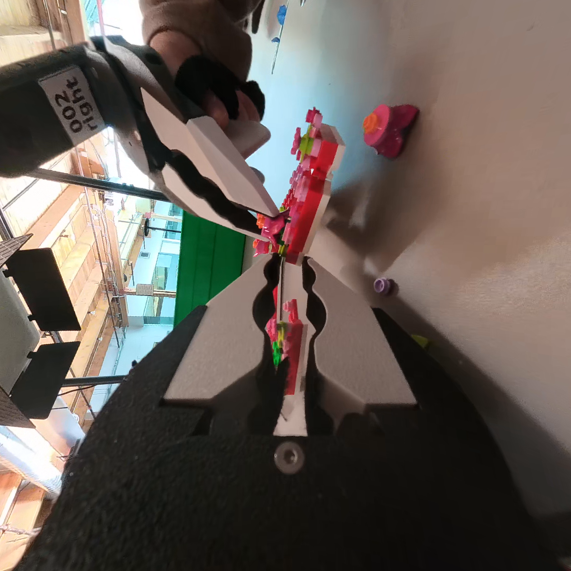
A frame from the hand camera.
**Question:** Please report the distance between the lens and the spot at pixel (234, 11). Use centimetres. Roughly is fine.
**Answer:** 19 centimetres

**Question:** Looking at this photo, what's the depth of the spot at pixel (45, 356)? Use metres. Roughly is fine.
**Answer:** 0.55 metres

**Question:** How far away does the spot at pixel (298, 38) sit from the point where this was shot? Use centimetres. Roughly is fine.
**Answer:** 26 centimetres

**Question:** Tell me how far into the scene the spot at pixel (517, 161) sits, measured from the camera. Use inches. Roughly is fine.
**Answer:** 3 inches

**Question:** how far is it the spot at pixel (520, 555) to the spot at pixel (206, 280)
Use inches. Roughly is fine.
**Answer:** 17 inches

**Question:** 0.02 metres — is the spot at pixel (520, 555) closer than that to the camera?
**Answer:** no

